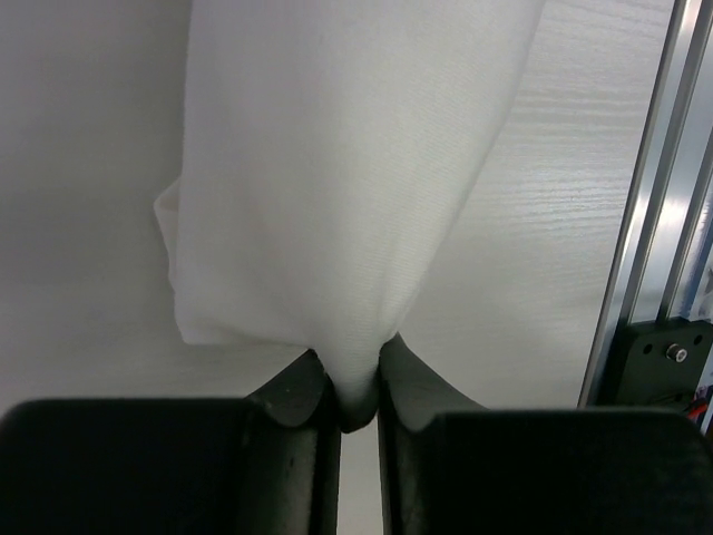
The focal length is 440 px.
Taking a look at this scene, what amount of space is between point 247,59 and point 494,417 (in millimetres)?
116

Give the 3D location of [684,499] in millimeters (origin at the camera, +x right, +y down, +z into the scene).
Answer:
(22, 16, 30)

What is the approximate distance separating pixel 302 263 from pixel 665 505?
0.093 meters

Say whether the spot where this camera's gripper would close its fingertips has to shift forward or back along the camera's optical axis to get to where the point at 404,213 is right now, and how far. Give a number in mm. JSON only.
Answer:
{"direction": "back", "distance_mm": 37}

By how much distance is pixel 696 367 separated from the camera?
26.2 cm

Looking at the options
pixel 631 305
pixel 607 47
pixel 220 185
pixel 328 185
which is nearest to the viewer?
pixel 328 185

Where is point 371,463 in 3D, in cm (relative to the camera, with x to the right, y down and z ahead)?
(0.4, 9.7, 21.7)

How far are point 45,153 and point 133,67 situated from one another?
0.123ft

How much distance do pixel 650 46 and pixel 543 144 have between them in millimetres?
65

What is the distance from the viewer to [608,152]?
0.661 ft

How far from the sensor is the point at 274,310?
132 millimetres

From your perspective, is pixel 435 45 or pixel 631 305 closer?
pixel 435 45

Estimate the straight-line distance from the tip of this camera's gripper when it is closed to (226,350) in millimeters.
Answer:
59

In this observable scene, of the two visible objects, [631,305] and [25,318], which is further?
[631,305]

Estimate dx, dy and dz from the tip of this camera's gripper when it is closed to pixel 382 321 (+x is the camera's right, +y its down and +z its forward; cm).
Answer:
(0.7, -0.5, -3.8)

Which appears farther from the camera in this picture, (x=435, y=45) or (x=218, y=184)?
(x=218, y=184)

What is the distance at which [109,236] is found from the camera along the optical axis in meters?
0.146

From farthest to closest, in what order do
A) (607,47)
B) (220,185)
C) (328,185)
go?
(607,47) > (220,185) > (328,185)

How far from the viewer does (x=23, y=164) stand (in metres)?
0.131

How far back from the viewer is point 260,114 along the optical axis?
117mm

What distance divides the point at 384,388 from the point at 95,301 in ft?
0.376

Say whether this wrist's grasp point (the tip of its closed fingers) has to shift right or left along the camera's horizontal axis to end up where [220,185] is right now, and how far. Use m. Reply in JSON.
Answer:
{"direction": "left", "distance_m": 0.042}

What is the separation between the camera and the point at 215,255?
0.139m

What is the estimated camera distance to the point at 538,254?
208 millimetres

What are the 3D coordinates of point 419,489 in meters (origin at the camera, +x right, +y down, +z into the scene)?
(0.007, 0.027, 0.053)

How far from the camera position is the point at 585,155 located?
19.8 centimetres
